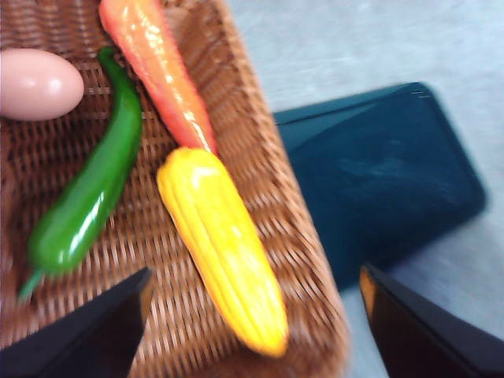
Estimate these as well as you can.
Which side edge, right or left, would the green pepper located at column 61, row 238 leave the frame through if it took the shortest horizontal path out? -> Left.
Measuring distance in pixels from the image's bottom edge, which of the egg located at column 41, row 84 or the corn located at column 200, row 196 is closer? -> The corn.
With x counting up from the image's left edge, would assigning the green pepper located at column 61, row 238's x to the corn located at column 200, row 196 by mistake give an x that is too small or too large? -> Too small.
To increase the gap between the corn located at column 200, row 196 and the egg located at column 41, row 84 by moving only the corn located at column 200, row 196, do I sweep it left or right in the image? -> Right.
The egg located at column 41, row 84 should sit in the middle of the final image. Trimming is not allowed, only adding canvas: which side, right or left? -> Left.
